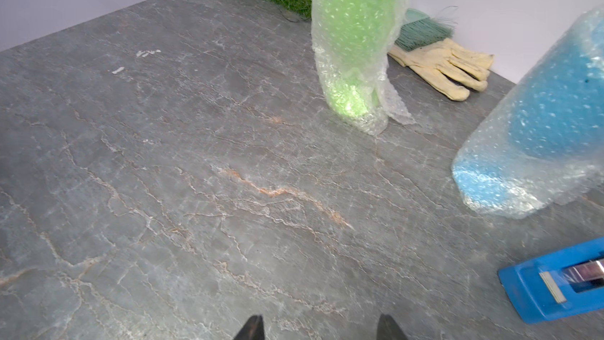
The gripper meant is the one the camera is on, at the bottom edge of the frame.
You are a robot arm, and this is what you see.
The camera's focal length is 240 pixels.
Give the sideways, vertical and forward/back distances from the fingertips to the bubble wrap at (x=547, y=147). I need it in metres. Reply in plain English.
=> For the jaws to reach the bubble wrap at (x=547, y=147), they need to travel 0.200 metres right, 0.027 metres up and 0.147 metres forward.
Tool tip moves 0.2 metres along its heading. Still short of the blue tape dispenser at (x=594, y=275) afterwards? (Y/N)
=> N.
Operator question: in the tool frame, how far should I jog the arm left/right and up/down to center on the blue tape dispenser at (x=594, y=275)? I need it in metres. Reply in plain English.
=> The alignment correction needed for the blue tape dispenser at (x=594, y=275) in the end effector's frame is 0.251 metres right and 0.073 metres down.
